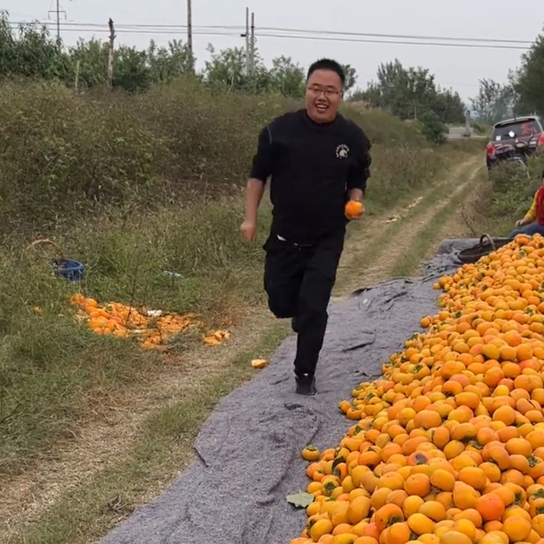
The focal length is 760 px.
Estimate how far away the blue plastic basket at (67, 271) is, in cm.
659.8
